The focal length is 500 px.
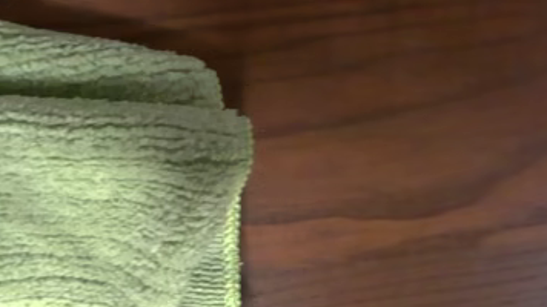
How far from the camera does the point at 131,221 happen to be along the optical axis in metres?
0.143

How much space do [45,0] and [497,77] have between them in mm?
150

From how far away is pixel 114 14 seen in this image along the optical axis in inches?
6.01

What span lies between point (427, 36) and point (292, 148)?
0.189ft

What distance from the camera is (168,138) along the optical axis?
5.36 inches

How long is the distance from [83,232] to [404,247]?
11.0 centimetres

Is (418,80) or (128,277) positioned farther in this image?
(418,80)

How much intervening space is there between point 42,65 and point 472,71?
0.453ft

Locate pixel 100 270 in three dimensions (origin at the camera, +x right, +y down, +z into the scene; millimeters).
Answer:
(-53, 36, 147)

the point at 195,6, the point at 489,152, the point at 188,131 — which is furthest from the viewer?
the point at 489,152

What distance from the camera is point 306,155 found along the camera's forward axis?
0.559 feet

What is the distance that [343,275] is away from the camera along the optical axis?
0.179 meters

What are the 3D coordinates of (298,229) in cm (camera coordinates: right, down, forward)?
(0.8, 2.6, 17.3)

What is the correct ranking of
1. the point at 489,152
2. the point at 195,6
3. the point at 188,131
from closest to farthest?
the point at 188,131 < the point at 195,6 < the point at 489,152

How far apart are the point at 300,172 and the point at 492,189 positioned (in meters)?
0.069

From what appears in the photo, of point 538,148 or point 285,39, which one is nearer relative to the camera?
point 285,39

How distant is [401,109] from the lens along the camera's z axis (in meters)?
0.175

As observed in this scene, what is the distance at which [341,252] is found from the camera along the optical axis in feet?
0.582

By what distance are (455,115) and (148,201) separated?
0.354ft

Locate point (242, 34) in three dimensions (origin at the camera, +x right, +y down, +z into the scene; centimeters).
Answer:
(-1.1, -3.8, 16.1)

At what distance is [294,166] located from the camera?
0.170 metres

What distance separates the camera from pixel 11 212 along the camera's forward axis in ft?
0.454

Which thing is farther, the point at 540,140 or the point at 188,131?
the point at 540,140
